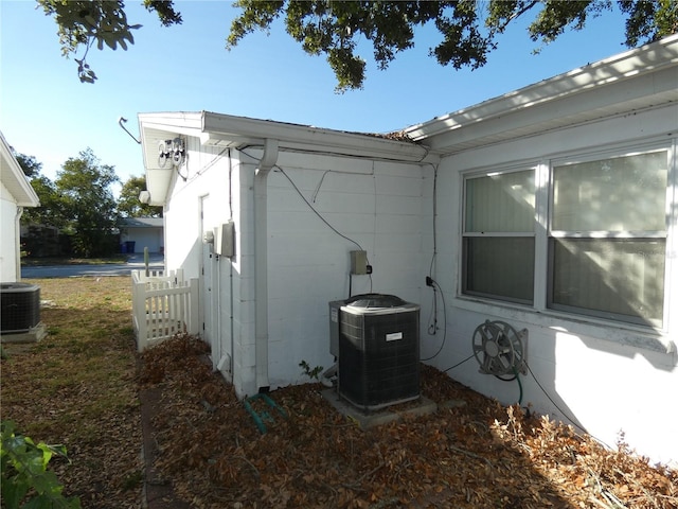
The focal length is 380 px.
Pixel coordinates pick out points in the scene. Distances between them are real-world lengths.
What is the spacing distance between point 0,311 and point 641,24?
518 inches

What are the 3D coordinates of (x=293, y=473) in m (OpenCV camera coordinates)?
(-0.34, 1.65, 2.91)

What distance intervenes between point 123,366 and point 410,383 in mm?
4219

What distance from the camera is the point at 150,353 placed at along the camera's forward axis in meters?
5.75

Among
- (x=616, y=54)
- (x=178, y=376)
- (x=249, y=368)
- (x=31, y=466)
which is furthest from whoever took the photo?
(x=178, y=376)

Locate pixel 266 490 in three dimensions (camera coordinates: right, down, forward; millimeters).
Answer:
(-510, 1657, 2707)

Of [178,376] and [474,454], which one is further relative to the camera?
[178,376]

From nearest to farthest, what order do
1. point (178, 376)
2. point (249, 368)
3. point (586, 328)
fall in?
point (586, 328), point (249, 368), point (178, 376)

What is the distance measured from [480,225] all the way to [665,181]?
1.78 m

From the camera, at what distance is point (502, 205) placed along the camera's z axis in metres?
4.25

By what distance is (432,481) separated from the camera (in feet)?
9.31

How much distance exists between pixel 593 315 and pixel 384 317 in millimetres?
1882

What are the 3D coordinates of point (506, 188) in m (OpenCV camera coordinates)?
(1.83, -0.72, 4.20)

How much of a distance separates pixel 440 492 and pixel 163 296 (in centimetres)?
507

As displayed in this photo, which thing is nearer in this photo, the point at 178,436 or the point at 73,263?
the point at 178,436

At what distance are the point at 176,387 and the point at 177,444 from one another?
1.47 metres

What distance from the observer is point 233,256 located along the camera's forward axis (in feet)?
14.1

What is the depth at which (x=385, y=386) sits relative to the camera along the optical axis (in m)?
3.74

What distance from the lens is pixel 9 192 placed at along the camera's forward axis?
10.6 metres

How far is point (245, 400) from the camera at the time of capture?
159 inches

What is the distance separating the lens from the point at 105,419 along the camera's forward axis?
4.02 m

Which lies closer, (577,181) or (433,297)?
(577,181)

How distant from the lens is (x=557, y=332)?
11.9 feet
